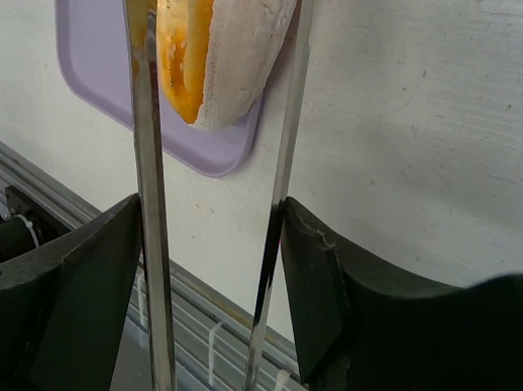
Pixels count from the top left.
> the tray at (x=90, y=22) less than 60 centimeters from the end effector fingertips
Yep.
